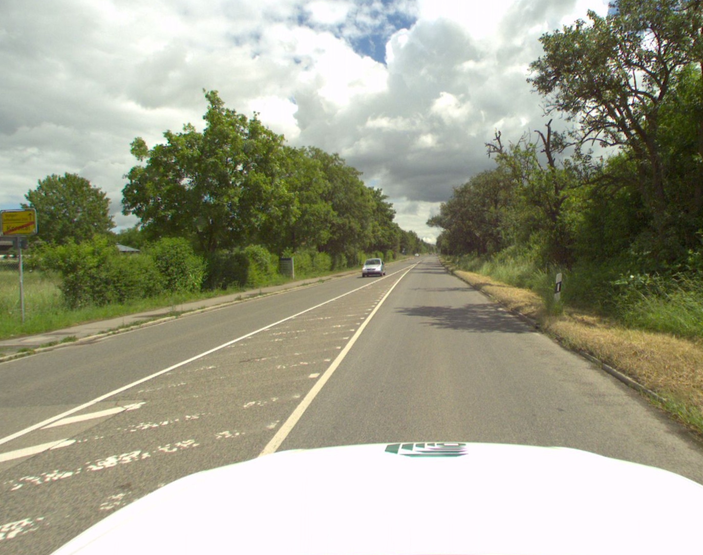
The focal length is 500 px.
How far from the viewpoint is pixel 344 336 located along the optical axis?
9730 millimetres

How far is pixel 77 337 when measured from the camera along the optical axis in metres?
12.3

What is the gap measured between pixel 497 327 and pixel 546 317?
104cm

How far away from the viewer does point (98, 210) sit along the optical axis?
75.4m

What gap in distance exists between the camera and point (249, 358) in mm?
7913

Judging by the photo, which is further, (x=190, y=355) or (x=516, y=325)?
(x=516, y=325)

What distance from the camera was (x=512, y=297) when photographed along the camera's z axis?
1563 centimetres

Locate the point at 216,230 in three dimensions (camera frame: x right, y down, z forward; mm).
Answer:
(-6696, -2426, 26527)

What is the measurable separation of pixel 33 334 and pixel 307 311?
6.61 m

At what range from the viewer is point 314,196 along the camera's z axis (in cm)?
4543

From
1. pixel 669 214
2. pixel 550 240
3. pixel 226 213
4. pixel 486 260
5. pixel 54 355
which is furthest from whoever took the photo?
pixel 486 260

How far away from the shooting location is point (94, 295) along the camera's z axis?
1846 centimetres

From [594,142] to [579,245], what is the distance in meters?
5.88

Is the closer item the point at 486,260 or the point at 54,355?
the point at 54,355

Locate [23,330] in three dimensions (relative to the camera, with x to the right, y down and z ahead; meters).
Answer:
(-7.84, 1.25, 13.41)

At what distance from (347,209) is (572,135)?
45990 millimetres

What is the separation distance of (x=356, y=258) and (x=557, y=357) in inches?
2557

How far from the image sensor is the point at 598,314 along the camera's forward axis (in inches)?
466

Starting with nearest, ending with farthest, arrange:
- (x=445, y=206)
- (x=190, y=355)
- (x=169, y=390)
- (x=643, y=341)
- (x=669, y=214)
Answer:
(x=169, y=390)
(x=643, y=341)
(x=190, y=355)
(x=669, y=214)
(x=445, y=206)

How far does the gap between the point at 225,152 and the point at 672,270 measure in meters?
20.9

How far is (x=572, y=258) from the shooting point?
67.2 ft

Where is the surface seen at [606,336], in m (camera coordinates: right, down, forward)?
(4.14, 0.95, 7.55)
